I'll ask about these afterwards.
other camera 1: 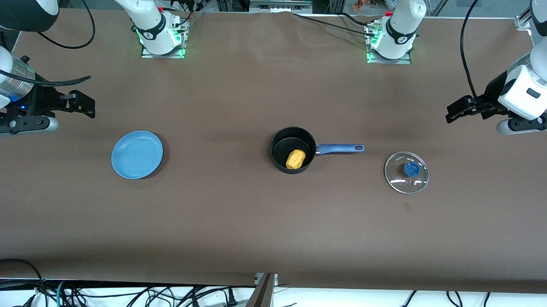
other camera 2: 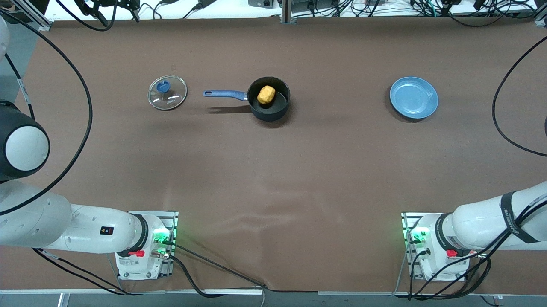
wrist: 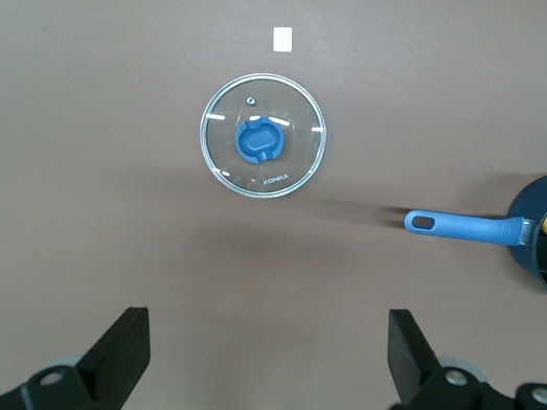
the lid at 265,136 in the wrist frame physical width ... 17 cm
